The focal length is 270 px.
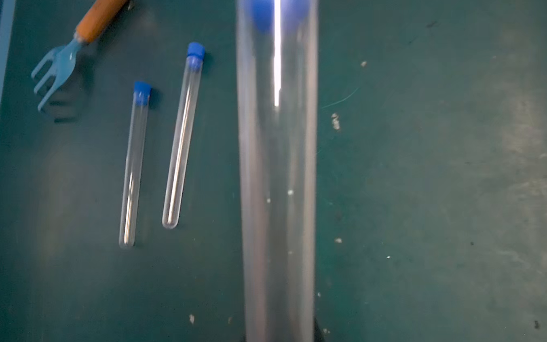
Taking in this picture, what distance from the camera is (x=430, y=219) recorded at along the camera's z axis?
0.522ft

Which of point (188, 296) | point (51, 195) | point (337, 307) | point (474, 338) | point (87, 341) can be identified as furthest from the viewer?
point (51, 195)

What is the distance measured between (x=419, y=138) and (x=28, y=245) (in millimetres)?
455

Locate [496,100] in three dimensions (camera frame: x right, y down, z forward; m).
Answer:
(0.128, -0.038, 0.154)

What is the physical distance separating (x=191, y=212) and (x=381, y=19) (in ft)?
0.68

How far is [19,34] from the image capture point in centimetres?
45.8

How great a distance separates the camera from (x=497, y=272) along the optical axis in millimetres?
142

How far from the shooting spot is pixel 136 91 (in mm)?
284

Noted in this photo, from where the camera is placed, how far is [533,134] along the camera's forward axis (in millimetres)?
144

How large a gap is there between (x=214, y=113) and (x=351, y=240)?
154mm

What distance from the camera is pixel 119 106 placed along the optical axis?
30.9 centimetres

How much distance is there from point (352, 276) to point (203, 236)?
124mm

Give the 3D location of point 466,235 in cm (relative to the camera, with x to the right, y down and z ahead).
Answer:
(10.8, 3.4, 15.1)

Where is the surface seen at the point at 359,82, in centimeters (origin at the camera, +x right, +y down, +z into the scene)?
(6.1, -5.8, 19.1)

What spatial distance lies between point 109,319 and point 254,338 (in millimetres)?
269

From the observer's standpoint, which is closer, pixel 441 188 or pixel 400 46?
pixel 441 188

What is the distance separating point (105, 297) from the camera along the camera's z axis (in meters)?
0.27

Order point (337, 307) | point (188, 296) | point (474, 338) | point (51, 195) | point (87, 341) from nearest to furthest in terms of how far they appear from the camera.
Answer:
point (474, 338), point (337, 307), point (188, 296), point (87, 341), point (51, 195)

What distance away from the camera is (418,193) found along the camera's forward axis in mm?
164

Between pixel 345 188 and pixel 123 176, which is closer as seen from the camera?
pixel 345 188

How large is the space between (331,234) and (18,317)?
40.1 cm

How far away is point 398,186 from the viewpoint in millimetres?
169

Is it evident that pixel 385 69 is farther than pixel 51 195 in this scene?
No
